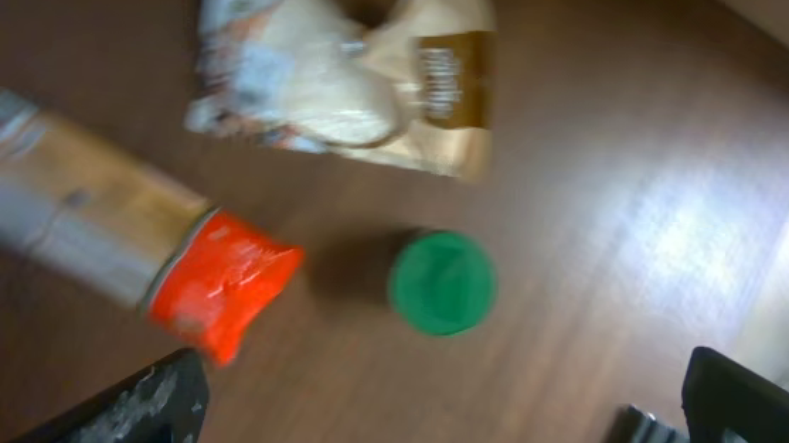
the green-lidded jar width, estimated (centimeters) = 6.6
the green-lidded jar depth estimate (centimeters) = 28.8
